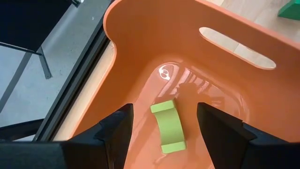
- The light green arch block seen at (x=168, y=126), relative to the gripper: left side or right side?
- Right
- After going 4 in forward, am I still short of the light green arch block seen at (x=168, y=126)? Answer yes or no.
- No
